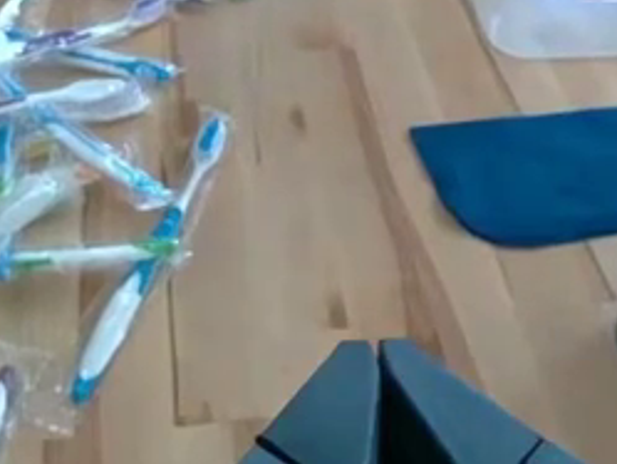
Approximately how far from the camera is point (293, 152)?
47.7 centimetres

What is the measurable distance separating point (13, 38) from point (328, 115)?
20.1cm

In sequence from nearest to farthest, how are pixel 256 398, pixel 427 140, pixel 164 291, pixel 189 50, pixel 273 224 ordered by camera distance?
pixel 256 398 < pixel 164 291 < pixel 273 224 < pixel 427 140 < pixel 189 50

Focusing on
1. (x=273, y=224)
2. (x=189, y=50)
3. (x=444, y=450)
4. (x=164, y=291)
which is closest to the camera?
(x=444, y=450)

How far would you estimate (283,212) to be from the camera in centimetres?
44.6

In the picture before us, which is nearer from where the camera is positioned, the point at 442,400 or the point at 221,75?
the point at 442,400

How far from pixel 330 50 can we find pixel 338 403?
47.9 cm

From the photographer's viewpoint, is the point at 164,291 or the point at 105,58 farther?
the point at 105,58

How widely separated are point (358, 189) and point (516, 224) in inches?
3.58

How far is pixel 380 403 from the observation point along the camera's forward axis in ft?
0.286

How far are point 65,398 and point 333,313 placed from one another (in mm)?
134

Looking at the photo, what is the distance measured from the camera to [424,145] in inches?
19.12

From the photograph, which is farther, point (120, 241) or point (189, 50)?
point (189, 50)

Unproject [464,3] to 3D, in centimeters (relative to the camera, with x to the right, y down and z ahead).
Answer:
(11.4, -16.7, 59.1)

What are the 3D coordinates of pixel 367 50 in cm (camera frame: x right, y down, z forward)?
(4.0, -12.2, 54.5)

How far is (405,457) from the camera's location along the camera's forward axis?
3.49 inches

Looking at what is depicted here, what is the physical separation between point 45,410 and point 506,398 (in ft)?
0.696

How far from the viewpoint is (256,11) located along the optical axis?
564 millimetres

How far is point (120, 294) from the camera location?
0.393m

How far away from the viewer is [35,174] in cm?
42.9

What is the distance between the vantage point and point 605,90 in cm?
53.5

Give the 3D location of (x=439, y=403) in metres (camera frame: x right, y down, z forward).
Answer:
(0.014, 0.018, 0.085)

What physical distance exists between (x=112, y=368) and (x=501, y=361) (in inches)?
7.36
